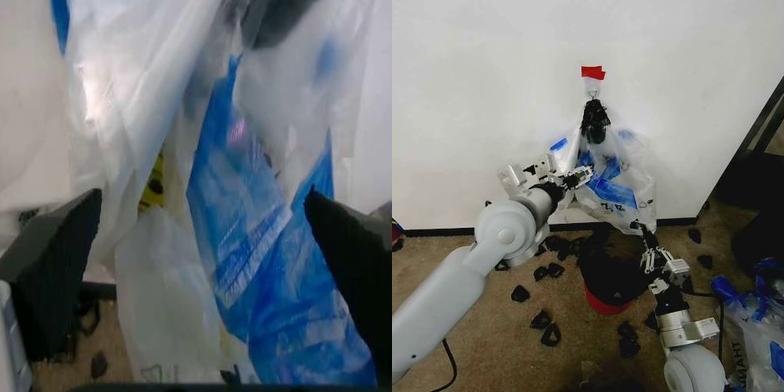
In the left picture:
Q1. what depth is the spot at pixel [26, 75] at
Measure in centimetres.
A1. It's 22.2cm away.

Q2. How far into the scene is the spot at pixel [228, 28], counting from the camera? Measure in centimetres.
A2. About 20.3cm from the camera.

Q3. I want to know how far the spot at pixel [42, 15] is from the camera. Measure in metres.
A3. Maybe 0.194m.

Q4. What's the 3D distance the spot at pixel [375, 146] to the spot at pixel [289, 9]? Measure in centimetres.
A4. roughly 29.9cm

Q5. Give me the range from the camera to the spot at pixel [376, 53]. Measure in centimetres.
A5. That's 29.5cm.

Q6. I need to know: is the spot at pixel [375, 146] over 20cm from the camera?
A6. Yes.

